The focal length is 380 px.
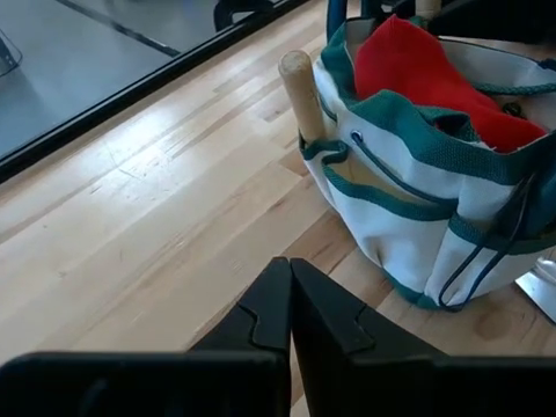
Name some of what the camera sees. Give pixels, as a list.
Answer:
- wooden handle (300, 94)

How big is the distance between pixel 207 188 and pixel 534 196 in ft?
0.929

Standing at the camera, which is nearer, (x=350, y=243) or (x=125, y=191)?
(x=350, y=243)

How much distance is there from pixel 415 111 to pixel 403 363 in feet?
0.556

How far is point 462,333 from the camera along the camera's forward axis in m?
0.275

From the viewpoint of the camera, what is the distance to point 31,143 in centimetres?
43.9

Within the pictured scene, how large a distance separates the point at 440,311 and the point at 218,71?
1.402ft

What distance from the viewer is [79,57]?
2618mm

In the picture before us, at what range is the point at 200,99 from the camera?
1.626ft

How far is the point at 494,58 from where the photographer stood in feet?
0.773

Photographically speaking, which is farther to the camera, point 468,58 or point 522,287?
point 522,287

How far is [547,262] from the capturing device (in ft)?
0.991

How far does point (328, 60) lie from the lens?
0.249 meters

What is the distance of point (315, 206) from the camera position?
1.182 ft

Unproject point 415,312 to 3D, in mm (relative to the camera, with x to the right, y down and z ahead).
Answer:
(102, 78, 287)

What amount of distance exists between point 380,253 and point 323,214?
0.099 metres

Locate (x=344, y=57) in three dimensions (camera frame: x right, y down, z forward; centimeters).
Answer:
(4.3, -9.8, 24.8)

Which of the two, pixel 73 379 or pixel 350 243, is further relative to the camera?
pixel 350 243
